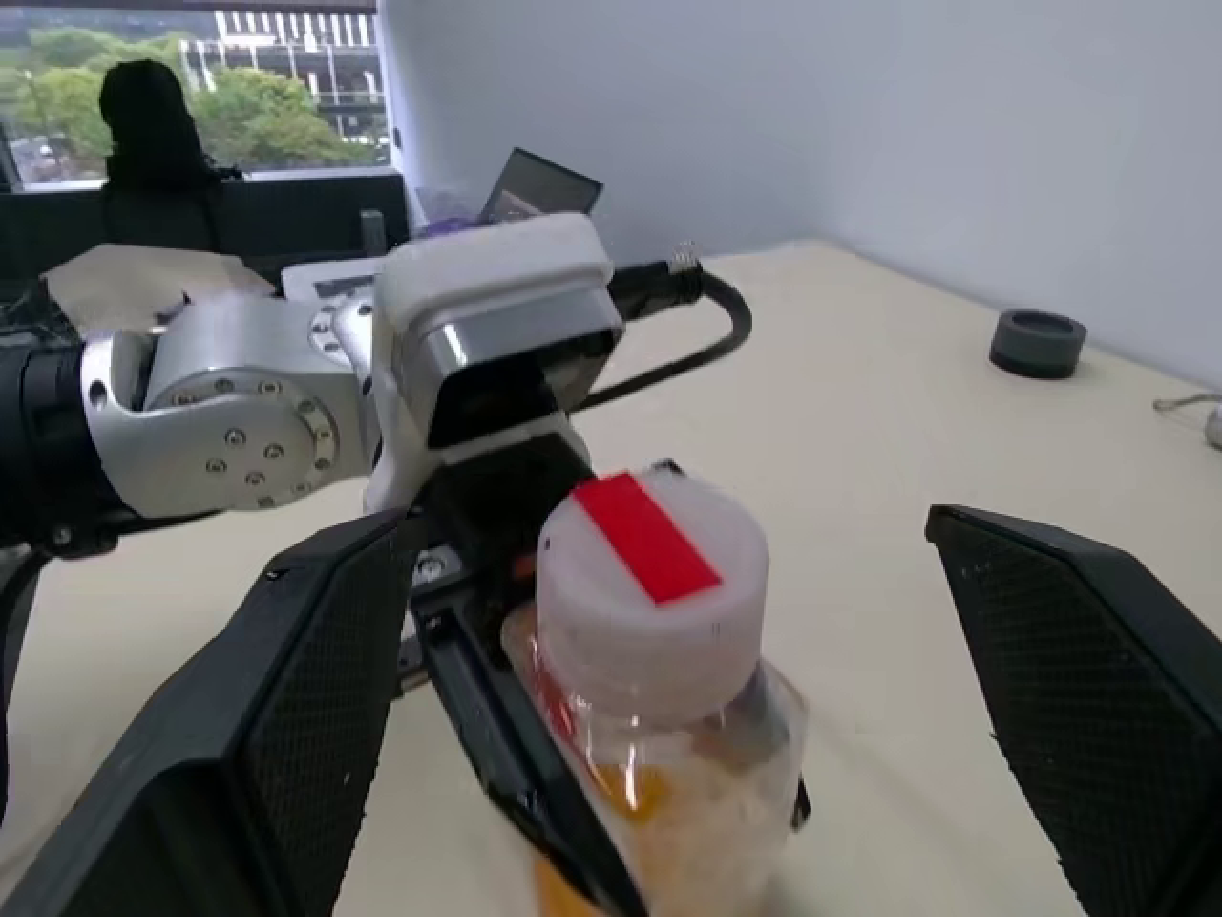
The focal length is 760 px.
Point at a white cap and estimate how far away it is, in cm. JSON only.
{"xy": [673, 660], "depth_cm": 11.6}
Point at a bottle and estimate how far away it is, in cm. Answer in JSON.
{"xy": [634, 648], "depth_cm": 11.4}
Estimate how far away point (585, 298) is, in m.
0.150
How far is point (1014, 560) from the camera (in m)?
0.085
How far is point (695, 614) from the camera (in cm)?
11.4
